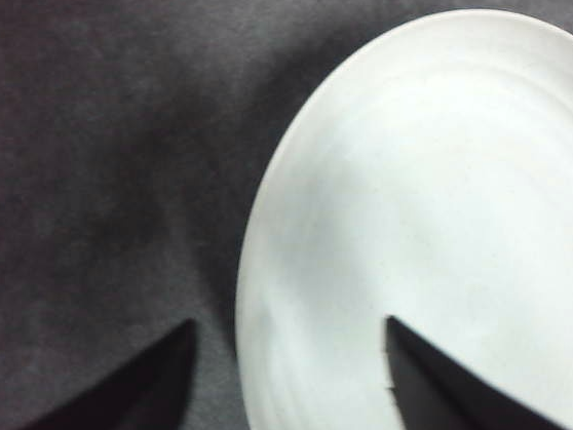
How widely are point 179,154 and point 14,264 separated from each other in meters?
0.07

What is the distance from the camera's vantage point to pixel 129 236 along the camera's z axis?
0.16 meters

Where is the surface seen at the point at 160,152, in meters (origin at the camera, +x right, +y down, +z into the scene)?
(-0.045, -0.023, 0.169)

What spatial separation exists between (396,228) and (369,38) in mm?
80

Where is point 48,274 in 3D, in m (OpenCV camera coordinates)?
(-0.079, 0.020, 0.156)

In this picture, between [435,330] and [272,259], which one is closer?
[272,259]

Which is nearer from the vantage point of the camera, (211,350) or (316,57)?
(211,350)

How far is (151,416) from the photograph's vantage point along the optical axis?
0.09 m

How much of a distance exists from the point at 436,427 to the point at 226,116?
0.421 ft

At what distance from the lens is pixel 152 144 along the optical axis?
169 millimetres

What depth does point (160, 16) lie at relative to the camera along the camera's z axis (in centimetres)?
17.4

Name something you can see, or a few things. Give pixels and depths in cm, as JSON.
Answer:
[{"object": "white plate", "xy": [438, 230], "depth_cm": 18.9}]

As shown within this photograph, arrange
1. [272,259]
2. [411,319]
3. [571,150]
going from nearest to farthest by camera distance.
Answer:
[272,259]
[411,319]
[571,150]

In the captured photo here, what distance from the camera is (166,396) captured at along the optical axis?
0.10 meters

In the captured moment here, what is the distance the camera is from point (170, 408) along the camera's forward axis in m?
0.10

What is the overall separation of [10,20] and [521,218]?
209 mm

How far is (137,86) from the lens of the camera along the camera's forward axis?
0.17 m

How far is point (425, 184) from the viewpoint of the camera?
18.9cm
